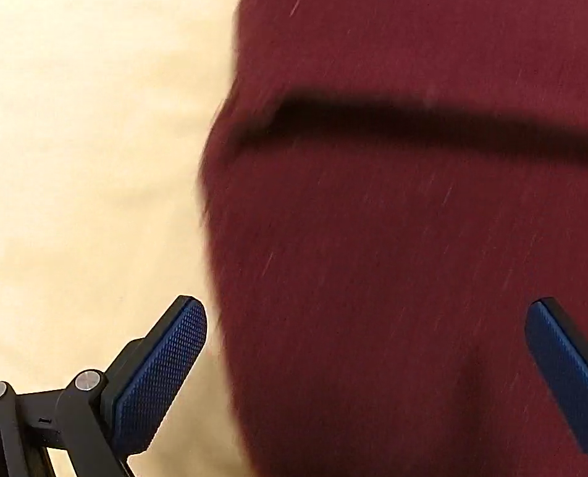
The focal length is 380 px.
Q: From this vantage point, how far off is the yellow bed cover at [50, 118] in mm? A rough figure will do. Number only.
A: 205
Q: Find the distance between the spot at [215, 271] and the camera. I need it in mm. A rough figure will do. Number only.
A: 170
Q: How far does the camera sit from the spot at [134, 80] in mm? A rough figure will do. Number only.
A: 203
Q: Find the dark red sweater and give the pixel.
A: [483, 174]
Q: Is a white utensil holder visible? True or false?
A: False.
